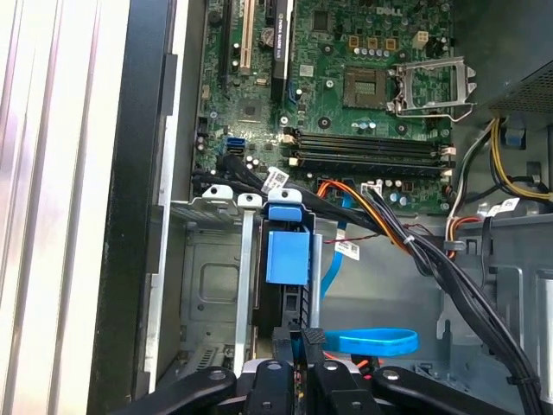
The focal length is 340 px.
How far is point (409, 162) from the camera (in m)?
0.319
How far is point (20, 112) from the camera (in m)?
0.335
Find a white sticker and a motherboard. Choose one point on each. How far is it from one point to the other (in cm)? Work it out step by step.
White sticker: at (277, 177), depth ≈ 24.7 cm
Motherboard: at (321, 90), depth ≈ 33.1 cm
Offset across the image ≈ 10.3 cm
Depth offset = 33.1 − 24.7 = 8.4 cm
Distance = √(offset across the image² + depth offset²) = √(10.3² + 8.4²) = 13.3 cm
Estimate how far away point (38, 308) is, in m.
0.316
